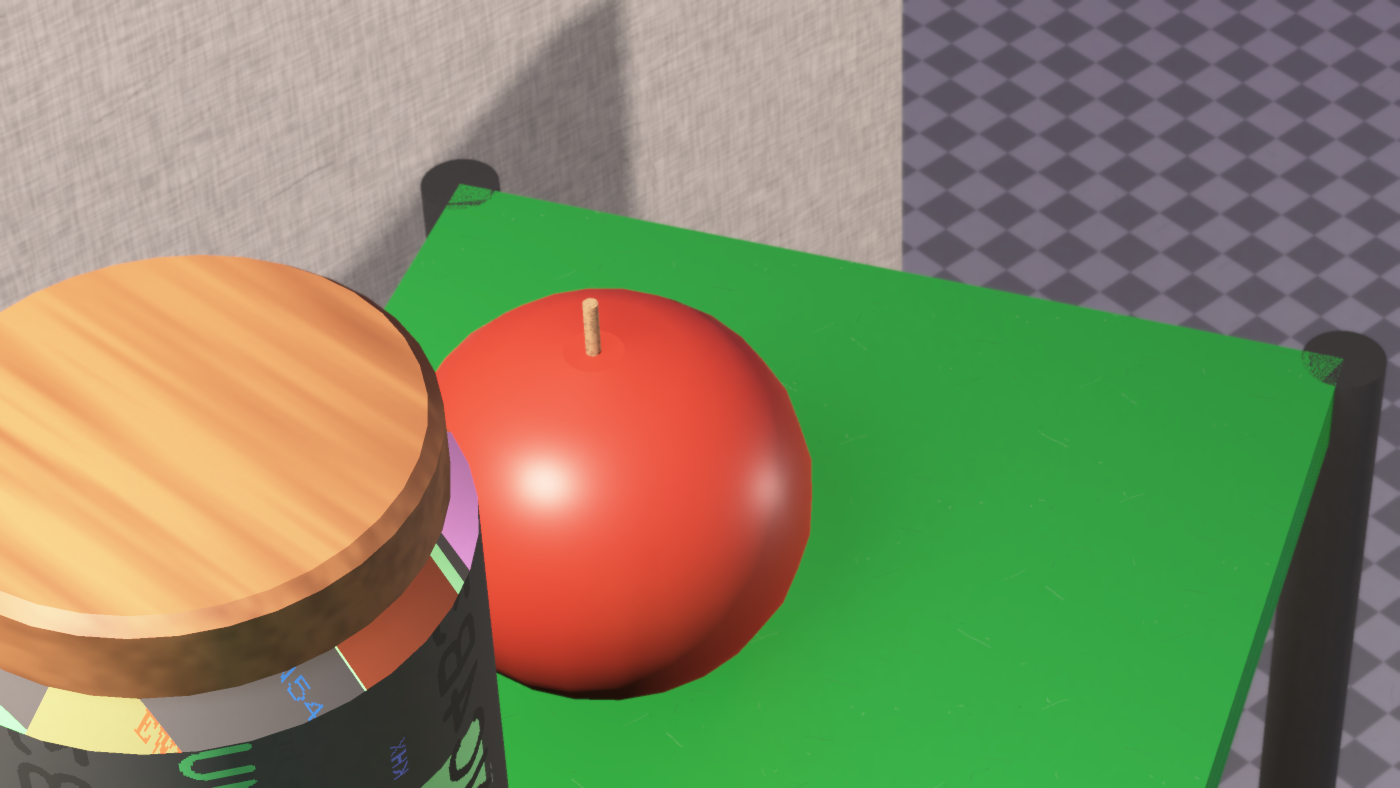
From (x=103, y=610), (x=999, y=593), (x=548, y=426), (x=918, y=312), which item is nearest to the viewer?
(x=103, y=610)

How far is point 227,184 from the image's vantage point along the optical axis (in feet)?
4.064

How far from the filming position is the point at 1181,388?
0.678 meters

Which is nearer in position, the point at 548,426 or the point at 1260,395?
the point at 548,426

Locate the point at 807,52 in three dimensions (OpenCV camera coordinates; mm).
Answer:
(41, -130, 1415)

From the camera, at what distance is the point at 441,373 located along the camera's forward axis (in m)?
0.609

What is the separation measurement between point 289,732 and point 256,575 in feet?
0.073

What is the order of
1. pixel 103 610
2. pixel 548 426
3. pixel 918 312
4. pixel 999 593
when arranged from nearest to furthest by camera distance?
pixel 103 610
pixel 548 426
pixel 999 593
pixel 918 312

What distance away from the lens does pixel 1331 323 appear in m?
2.894

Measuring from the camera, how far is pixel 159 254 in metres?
1.234

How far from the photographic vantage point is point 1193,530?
0.651 meters

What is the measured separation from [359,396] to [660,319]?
118 millimetres

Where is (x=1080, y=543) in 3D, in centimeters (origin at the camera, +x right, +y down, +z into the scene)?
(6.6, 2.6, 65.0)

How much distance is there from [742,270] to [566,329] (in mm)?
110

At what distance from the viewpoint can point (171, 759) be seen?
1.560 feet

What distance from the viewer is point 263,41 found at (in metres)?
1.216

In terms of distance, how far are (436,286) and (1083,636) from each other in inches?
5.88

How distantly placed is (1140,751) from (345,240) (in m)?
0.714

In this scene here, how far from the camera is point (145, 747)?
47.5 centimetres

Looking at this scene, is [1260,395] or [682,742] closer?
[682,742]

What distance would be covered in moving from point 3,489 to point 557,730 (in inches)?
6.34

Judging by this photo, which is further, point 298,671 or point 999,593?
point 999,593

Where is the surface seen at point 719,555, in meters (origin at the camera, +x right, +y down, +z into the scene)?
(0.003, 0.026, 0.590)
